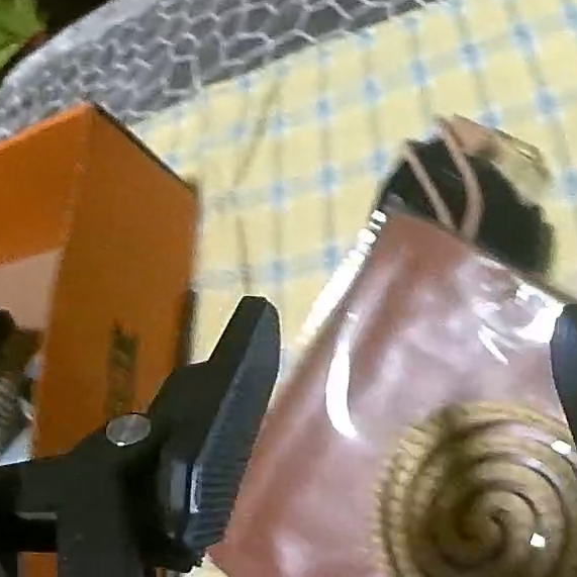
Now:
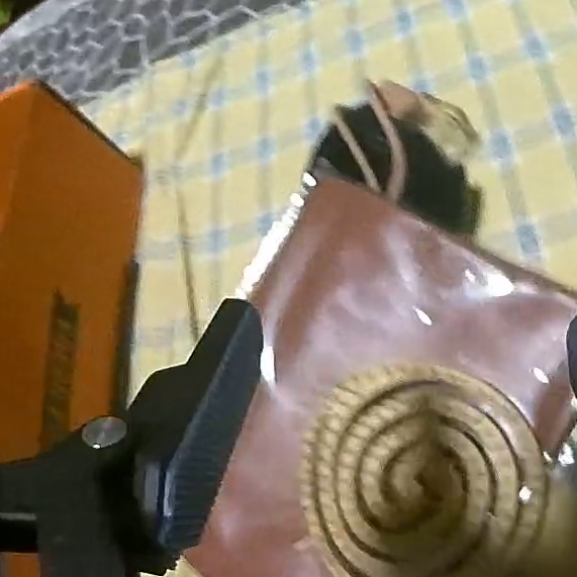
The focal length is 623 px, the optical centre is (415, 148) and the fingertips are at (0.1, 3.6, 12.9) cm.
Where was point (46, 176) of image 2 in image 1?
[98, 199]
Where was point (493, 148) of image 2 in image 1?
[565, 185]
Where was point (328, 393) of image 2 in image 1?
[402, 432]
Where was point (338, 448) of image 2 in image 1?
[411, 486]
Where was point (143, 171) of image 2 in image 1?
[199, 196]
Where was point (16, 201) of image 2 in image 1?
[74, 230]
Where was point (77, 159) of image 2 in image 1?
[130, 182]
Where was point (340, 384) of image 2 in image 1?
[414, 424]
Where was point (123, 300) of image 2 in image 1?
[181, 329]
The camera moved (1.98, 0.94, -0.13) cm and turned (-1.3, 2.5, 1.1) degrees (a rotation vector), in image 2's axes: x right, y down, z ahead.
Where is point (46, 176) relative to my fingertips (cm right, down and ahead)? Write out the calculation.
In image 1: (98, 199)
Lens distortion: too large to triangulate
Depth by eye ~ 25.7 cm
Right of the camera ~ -17.4 cm
Down from the camera ~ 1.3 cm
From the fingertips = (right, down, depth) - fingertips = (-17.4, 1.3, 25.7) - (0.1, 3.6, 12.9) = (-17.5, -2.3, 12.8) cm
Between the fingers? no
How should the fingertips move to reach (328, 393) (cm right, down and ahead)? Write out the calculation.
In image 1: (402, 432)
Lens distortion: too large to triangulate
Depth by eye ~ 22.6 cm
Right of the camera ~ -3.3 cm
Down from the camera ~ 9.5 cm
From the fingertips = (right, down, depth) - fingertips = (-3.3, 9.5, 22.6) - (0.1, 3.6, 12.9) = (-3.4, 5.9, 9.7) cm
Between the fingers? no
